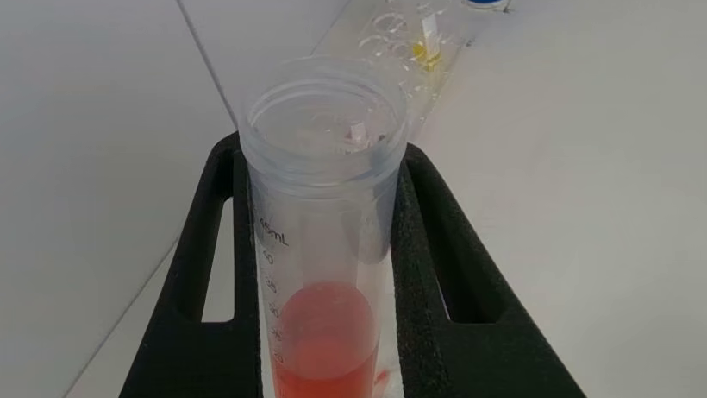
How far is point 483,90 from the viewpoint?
590 mm

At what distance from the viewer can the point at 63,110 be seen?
38.7 centimetres

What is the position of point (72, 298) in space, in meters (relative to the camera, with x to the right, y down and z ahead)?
(-0.240, 0.086, 0.450)

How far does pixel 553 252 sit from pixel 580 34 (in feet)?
0.881

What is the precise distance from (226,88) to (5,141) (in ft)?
0.792

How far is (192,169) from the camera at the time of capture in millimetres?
546

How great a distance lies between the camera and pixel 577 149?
0.529 meters

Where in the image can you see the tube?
(322,243)

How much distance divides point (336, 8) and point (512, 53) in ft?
0.736

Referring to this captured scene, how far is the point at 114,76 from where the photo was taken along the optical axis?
1.382ft

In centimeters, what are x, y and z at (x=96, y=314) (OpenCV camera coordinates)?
(-23.4, 10.6, 48.2)

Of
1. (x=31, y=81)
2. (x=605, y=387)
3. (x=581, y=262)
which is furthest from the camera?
(x=581, y=262)

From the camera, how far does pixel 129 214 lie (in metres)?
0.485

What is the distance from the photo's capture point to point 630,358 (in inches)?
16.43

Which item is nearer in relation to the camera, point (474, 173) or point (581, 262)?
point (581, 262)

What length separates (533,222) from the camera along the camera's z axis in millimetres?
495

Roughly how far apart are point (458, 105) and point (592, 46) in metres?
0.152
